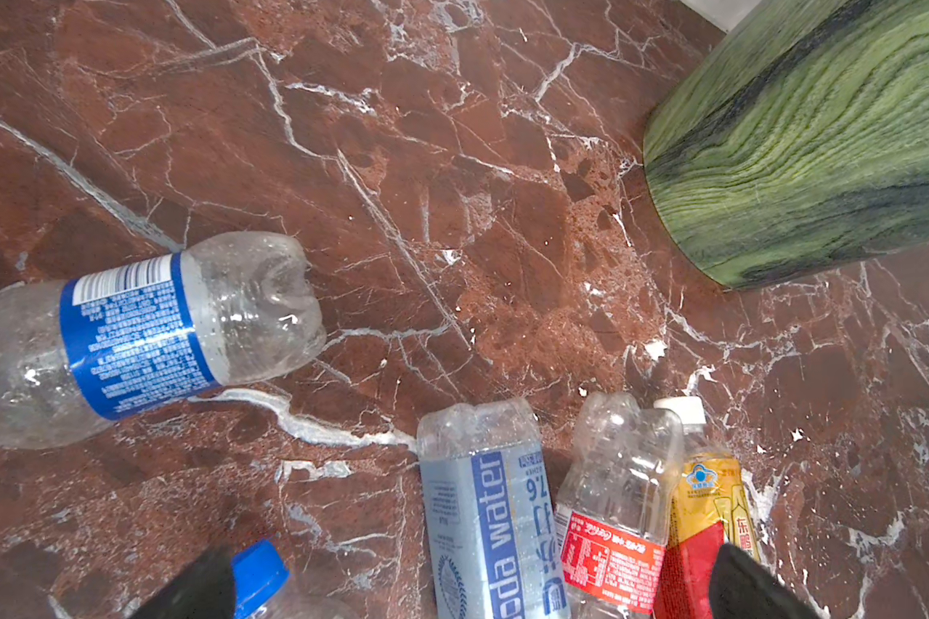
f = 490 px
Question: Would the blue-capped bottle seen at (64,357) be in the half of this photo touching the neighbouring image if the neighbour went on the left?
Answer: Yes.

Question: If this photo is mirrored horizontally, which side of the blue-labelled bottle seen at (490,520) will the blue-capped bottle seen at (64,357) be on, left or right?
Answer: Right.

